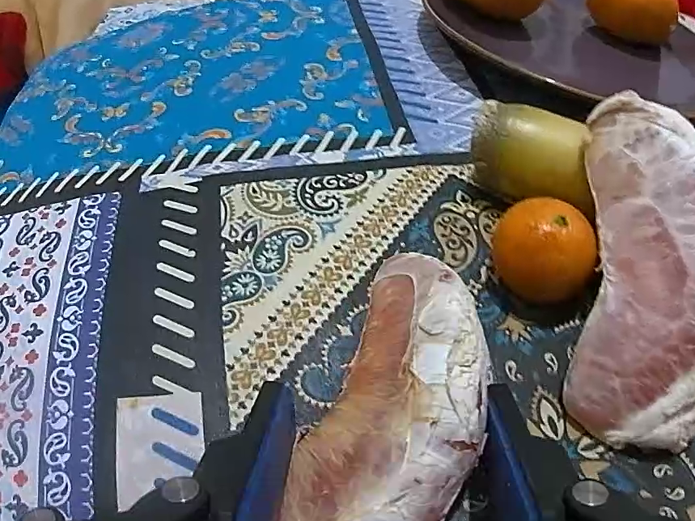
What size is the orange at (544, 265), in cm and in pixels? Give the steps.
Real size ≈ 3.2 cm
Edges: (544, 197), (544, 303)
Size in pixels = 303 − 197 = 106 px
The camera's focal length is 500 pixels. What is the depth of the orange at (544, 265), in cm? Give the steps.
Distance = focal length × real size ÷ size in pixels = 500 × 3.2 ÷ 106 = 15.1 cm
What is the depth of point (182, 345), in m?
0.137
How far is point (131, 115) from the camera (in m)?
0.203
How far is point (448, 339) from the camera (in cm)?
11.3
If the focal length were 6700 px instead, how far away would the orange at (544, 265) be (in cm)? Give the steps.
Distance = focal length × real size ÷ size in pixels = 6700 × 3.2 ÷ 106 = 202.3 cm
